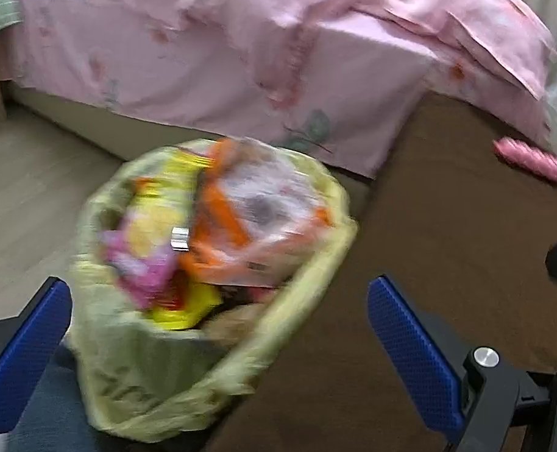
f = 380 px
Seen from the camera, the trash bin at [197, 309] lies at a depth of 0.268 m.
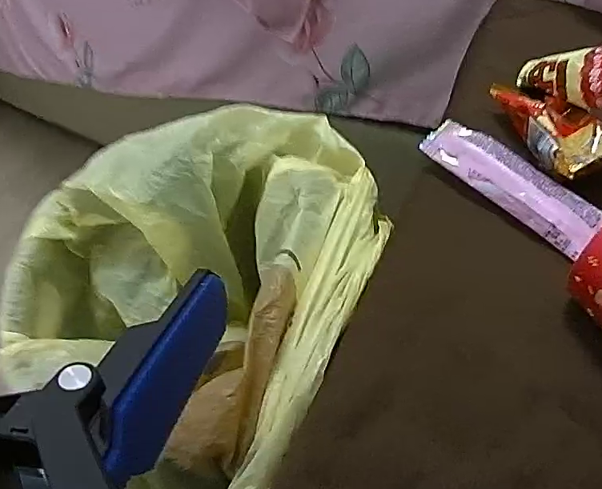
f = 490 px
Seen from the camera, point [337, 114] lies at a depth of 0.657 m.
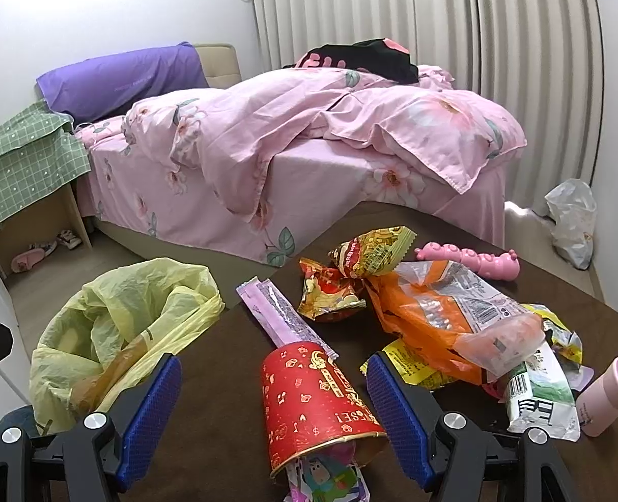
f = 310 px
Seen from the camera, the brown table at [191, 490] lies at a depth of 0.151 m.
